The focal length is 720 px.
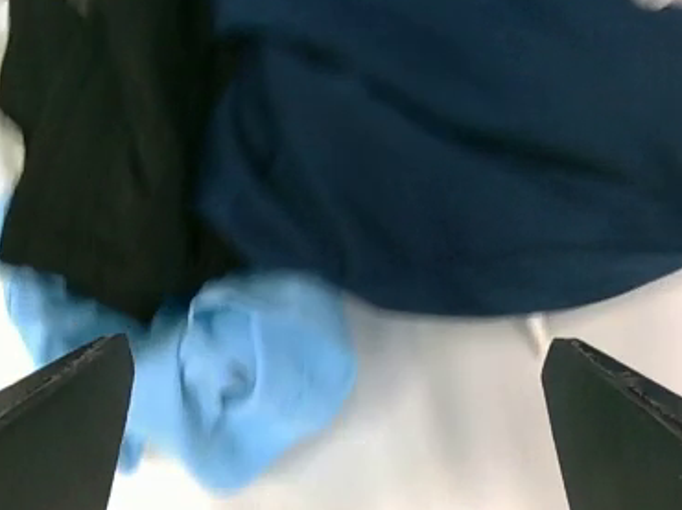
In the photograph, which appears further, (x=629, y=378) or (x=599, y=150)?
(x=599, y=150)

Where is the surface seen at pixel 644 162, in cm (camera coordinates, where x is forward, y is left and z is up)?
(27.3, -11.4, 3.6)

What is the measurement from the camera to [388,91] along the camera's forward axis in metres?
0.284

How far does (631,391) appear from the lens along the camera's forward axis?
113 millimetres

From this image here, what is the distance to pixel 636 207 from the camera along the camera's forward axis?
0.280 m

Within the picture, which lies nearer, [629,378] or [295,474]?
[629,378]

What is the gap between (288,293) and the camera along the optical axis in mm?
285

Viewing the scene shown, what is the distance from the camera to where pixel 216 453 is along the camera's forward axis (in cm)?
31.5

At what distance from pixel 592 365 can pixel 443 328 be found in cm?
26.5

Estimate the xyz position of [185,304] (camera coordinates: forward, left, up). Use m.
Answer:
(0.328, 0.071, -0.020)

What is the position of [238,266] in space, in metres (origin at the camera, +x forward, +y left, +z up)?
(0.308, 0.043, -0.002)

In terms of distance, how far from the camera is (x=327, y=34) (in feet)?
0.971

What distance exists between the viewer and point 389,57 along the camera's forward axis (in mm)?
289

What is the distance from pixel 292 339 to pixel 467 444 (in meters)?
0.132

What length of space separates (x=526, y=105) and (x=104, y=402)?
0.204m

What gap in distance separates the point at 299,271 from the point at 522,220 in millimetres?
89

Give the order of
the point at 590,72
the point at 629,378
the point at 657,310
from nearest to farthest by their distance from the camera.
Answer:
the point at 629,378 < the point at 590,72 < the point at 657,310

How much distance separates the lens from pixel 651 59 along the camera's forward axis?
0.892 ft

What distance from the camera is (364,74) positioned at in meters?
0.287

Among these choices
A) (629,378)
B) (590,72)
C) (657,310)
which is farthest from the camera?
(657,310)

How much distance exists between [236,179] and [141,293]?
7.3 centimetres

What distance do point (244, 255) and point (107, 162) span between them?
70 millimetres

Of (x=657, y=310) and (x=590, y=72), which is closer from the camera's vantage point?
(x=590, y=72)
